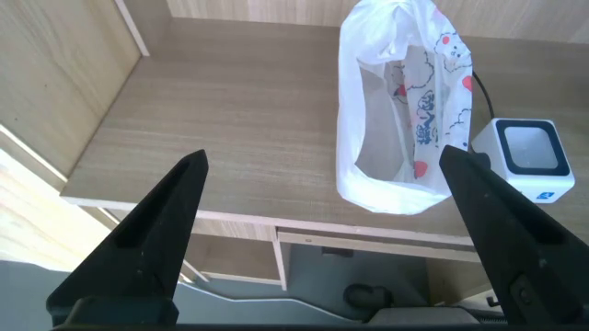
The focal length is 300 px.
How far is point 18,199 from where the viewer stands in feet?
1.653

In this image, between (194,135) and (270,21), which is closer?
(194,135)

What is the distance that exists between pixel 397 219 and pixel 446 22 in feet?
0.985

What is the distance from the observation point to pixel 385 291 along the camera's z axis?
1.032m

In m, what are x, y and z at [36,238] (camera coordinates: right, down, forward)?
(-0.616, 0.162, 0.726)

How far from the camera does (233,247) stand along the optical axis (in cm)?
99.5

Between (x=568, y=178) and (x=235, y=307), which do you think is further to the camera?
(x=235, y=307)

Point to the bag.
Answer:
[404, 101]

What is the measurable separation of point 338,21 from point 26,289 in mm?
1329

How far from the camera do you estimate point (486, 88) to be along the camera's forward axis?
0.575 m

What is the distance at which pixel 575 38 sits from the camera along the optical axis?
2.106ft

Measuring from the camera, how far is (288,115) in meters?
0.529

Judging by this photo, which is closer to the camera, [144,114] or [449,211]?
[449,211]

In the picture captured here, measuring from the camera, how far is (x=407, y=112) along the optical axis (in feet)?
1.669

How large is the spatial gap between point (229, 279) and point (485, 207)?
3.475 ft

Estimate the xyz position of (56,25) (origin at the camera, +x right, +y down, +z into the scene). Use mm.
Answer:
(-328, -203, 420)

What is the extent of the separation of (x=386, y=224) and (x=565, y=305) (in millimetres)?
356

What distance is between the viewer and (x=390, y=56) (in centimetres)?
54.9
